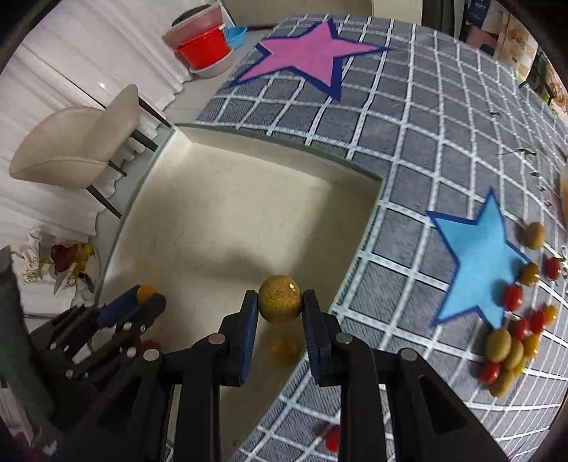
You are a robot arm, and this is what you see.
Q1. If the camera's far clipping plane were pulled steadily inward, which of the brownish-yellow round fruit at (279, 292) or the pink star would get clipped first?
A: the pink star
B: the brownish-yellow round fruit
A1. A

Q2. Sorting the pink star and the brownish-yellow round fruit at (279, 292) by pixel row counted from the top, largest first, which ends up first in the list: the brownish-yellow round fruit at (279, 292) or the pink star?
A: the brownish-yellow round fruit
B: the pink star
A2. A

